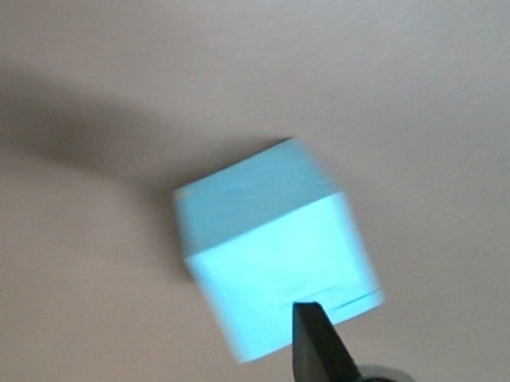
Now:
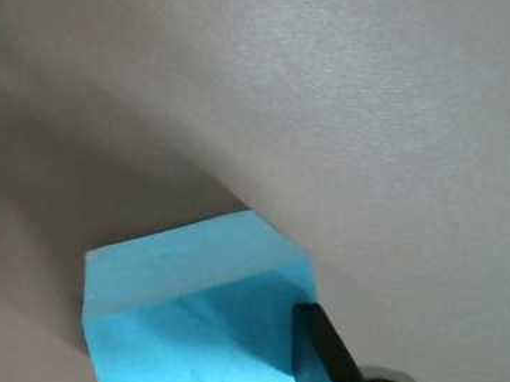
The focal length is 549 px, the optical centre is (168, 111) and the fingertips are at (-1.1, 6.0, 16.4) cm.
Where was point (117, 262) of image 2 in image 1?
[202, 199]
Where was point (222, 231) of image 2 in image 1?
[275, 163]
